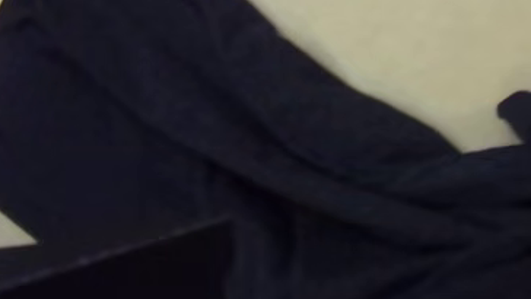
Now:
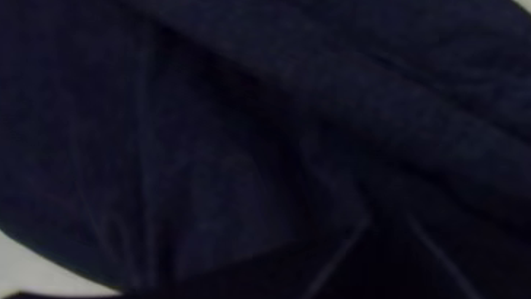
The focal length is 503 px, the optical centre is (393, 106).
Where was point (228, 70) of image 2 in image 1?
[246, 170]
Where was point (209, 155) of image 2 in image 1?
[240, 218]
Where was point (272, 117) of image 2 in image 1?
[273, 193]
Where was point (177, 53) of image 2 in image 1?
[216, 163]
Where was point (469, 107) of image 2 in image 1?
[378, 173]
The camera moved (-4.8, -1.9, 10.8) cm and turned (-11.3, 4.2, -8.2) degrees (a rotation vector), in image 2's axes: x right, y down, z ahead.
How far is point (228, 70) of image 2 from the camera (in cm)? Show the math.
Same point in image 1: (246, 170)
Lens distortion: too large to triangulate
Depth by eye: about 15.2 cm
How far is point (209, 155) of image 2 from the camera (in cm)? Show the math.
Same point in image 1: (240, 218)
Lens distortion: too large to triangulate
Depth by eye: about 14.3 cm
